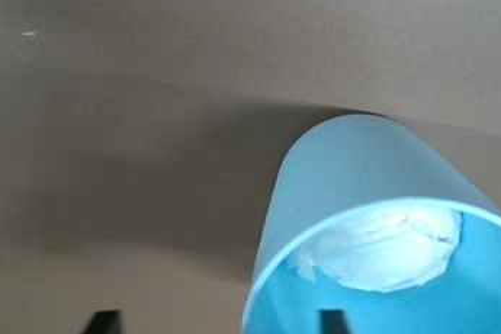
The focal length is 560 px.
distance, fingertips to the paler blue cup near (x=481, y=328)	7 cm.
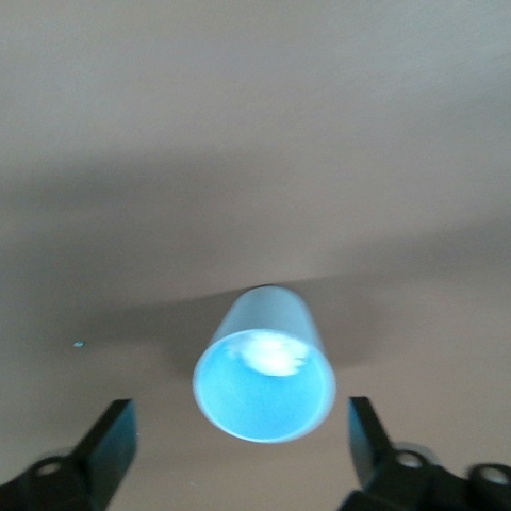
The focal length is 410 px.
distance, fingertips to the paler blue cup near (x=264, y=377)	12 cm.
